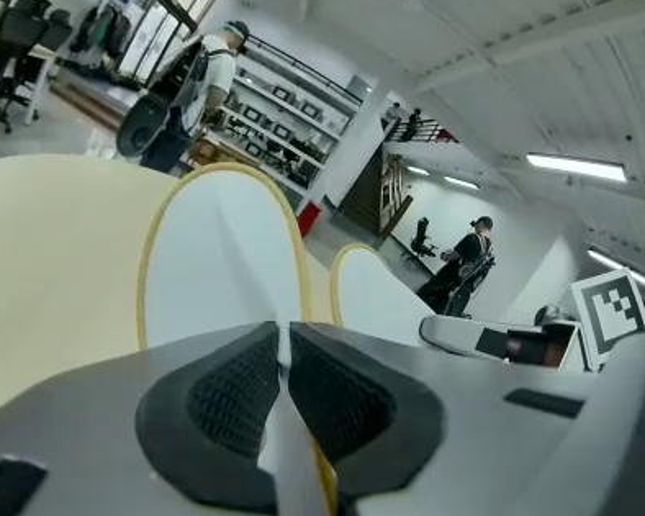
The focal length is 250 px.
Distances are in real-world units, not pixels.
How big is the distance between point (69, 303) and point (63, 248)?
0.344 ft

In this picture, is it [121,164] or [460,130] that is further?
[460,130]

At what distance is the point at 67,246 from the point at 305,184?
125.98 inches

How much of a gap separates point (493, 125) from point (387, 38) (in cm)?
197.7

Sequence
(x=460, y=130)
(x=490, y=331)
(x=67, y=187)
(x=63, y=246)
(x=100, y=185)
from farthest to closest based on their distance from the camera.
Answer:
(x=460, y=130)
(x=100, y=185)
(x=67, y=187)
(x=63, y=246)
(x=490, y=331)

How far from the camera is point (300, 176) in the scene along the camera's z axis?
3275 mm

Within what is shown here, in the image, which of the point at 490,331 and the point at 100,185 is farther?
the point at 100,185

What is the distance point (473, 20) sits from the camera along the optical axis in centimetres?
142.4

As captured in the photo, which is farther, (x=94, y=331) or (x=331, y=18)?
(x=331, y=18)

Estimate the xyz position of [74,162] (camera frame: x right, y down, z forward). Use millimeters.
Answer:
(-581, -195, 379)

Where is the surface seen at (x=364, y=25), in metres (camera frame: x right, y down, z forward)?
(0.666, -2.899, 2.316)

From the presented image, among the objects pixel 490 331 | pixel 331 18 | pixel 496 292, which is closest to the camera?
pixel 490 331

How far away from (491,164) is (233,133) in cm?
431.4

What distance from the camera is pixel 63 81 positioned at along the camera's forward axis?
76.98 inches

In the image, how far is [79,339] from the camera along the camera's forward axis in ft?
0.64

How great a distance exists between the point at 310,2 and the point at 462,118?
2903mm

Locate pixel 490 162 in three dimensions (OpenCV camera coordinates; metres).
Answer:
(2.994, -1.498, 3.803)

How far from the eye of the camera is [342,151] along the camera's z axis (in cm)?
308.3

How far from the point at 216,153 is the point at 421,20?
9.265ft

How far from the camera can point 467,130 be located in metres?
3.50

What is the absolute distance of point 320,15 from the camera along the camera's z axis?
97.30 inches

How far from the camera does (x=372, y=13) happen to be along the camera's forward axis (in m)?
2.01

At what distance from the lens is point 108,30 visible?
2214 millimetres
